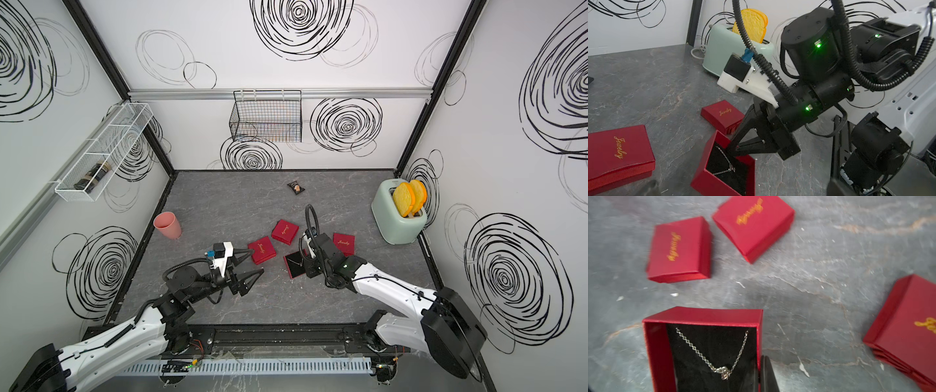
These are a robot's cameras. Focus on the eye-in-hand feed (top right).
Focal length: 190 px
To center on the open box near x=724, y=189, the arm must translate left.
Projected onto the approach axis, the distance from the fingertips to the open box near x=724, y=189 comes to 8.3 centimetres.
